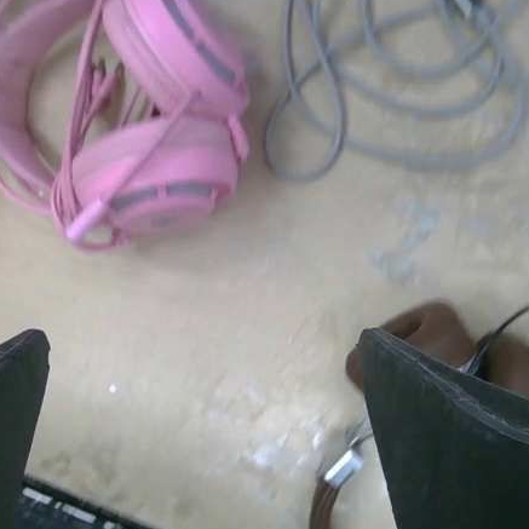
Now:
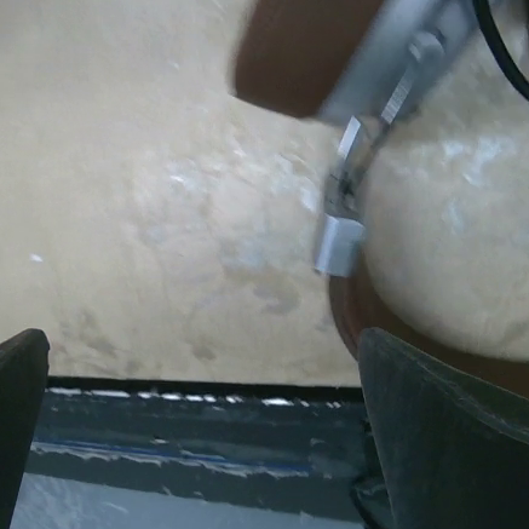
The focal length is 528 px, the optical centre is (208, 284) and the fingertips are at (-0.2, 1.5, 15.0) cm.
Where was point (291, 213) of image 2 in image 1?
[302, 443]
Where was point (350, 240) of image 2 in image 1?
[352, 468]
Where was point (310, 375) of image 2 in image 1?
out of view
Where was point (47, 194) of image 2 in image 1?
[160, 358]
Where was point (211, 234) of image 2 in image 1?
[248, 431]
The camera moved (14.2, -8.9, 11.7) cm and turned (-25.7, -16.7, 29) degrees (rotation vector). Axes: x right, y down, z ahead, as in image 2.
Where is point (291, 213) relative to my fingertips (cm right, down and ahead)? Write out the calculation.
In image 1: (302, 443)
Lens distortion: small
Without the rotation = (302, 443) rotated by (25.7, 16.7, -29) degrees = (481, 99)
Parallax in x = 481 - 291 = 190 px
Pixels from centre = 481 - 208 = 273 px
Depth = (focal length * move right - pixels from centre * move ahead) / parallax = (528 * 14.2 - 273 * 11.7) / 190 = (7497.6 - 3194.1) / 190 = 4303.5 / 190 = 22.6 cm
Right of the camera = (x - centre x) * depth / focal length = (291 - 208) * 22.6 / 528 = 3.6 cm
Down from the camera = (y - centre y) * depth / focal length = (213 - 284) * 22.6 / 528 = -3.0 cm
From the fingertips = (right, down, depth) - fingertips = (3.6, -3.0, 22.6) - (-0.2, 1.5, 15.0) = (3.8, -4.5, 7.6) cm
If I closed now, would that point be between the fingertips? no
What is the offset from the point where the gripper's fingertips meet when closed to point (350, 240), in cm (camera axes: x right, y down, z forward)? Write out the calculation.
In image 1: (352, 468)
Lens distortion: small
Without the rotation = (352, 468) rotated by (25.7, 16.7, -29) degrees = (549, 94)
Parallax in x = 549 - 350 = 199 px
Pixels from centre = 549 - 208 = 341 px
Depth = (focal length * move right - pixels from centre * move ahead) / parallax = (528 * 14.2 - 341 * 11.7) / 199 = (7497.6 - 3989.7) / 199 = 3507.9 / 199 = 17.6 cm
Right of the camera = (x - centre x) * depth / focal length = (350 - 208) * 17.6 / 528 = 4.7 cm
Down from the camera = (y - centre y) * depth / focal length = (240 - 284) * 17.6 / 528 = -1.5 cm
From the fingertips = (right, down, depth) - fingertips = (4.7, -1.5, 17.6) - (-0.2, 1.5, 15.0) = (4.9, -3.0, 2.6) cm
If I closed now, would that point be between the fingertips? no
